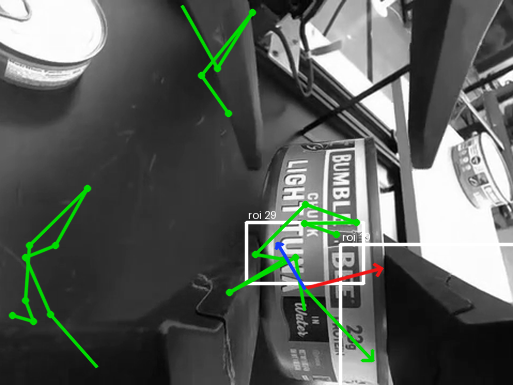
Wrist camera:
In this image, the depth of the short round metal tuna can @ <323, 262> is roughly 9 cm.
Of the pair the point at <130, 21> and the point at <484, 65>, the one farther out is the point at <484, 65>.
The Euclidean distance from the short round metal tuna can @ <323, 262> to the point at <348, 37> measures 298 cm.
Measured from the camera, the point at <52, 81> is 26 cm away.
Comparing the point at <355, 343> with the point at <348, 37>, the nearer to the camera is the point at <355, 343>.
